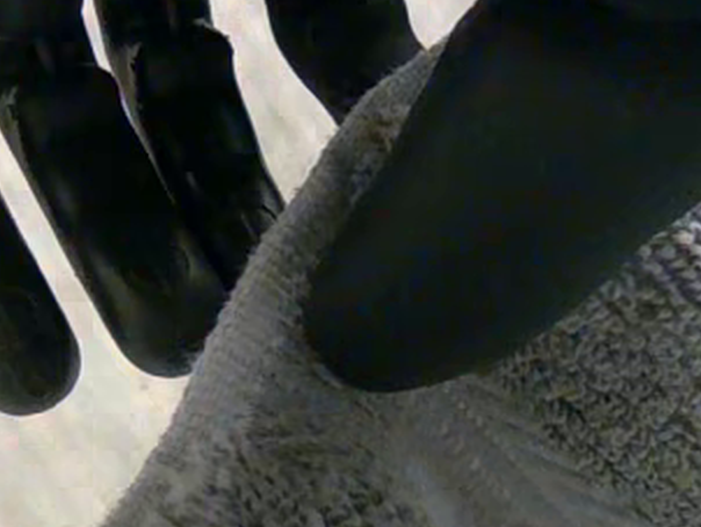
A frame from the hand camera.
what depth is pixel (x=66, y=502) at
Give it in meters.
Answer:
0.644 m
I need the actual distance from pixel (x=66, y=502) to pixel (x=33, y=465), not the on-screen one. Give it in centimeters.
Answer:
3.6 cm
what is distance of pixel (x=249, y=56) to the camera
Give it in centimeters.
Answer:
76.0 cm
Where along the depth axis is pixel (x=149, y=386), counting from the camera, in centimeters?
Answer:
67.9 cm
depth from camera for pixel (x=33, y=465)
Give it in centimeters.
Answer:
64.2 cm
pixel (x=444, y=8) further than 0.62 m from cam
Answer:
yep
